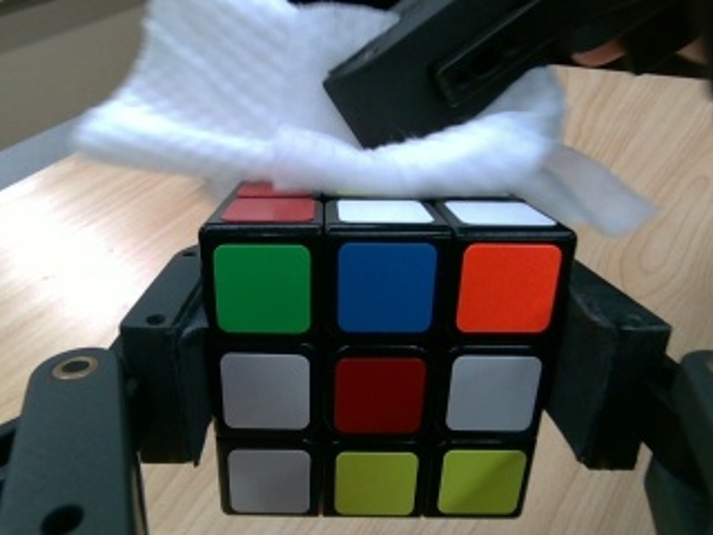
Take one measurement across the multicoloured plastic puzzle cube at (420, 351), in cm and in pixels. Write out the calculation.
Real size ~ 5.7 cm
Opposite edges: (210, 348), (556, 353)
Size in pixels = sqrt((556 - 210)**2 + (353 - 348)**2) = 346 px
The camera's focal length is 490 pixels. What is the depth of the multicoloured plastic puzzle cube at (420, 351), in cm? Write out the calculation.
Distance from the camera = focal length * real size / size in pixels = 490 * 5.7 / 346 = 8.1 cm
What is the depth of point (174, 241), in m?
0.328
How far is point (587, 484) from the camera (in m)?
0.171
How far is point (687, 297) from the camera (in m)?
0.226
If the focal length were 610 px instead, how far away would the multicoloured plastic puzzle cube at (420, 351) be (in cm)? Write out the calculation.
Distance from the camera = focal length * real size / size in pixels = 610 * 5.7 / 346 = 10.0 cm
